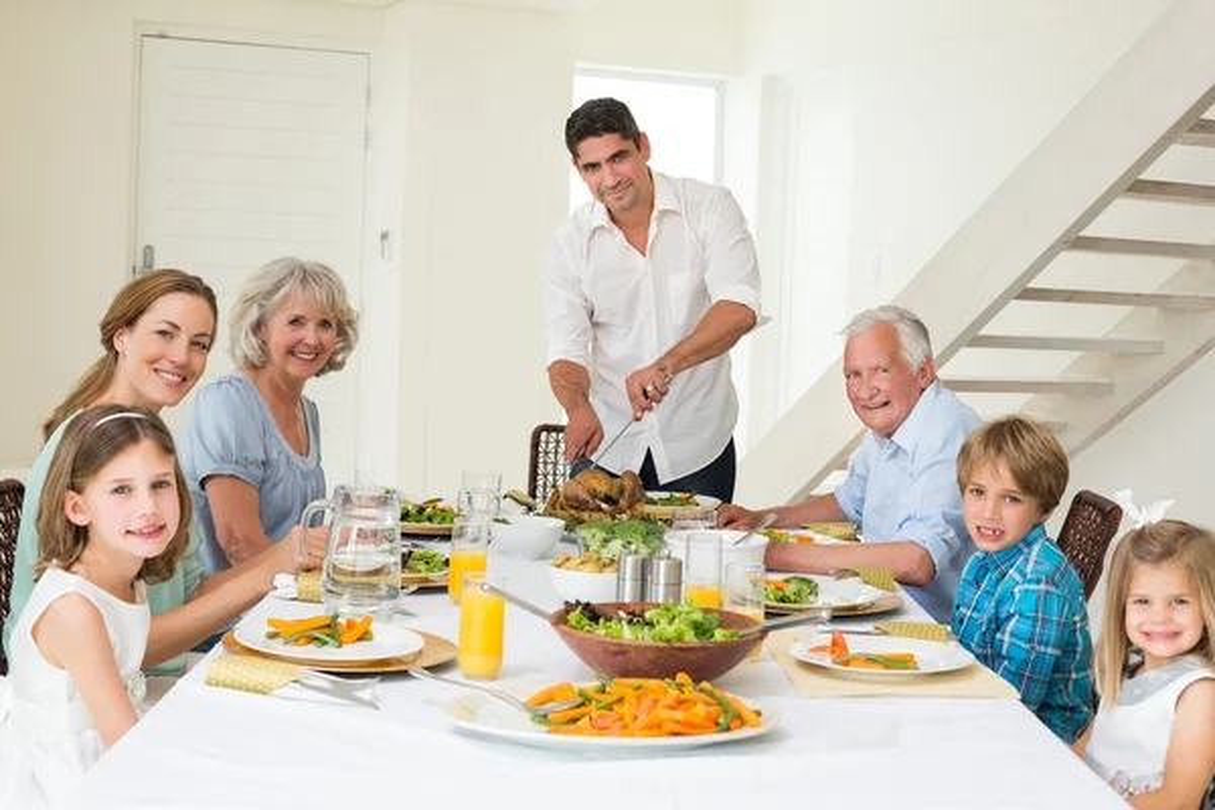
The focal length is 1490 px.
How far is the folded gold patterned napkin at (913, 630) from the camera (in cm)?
202.3
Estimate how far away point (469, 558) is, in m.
2.160
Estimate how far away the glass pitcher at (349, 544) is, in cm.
202.5
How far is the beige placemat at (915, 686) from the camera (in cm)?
175.1
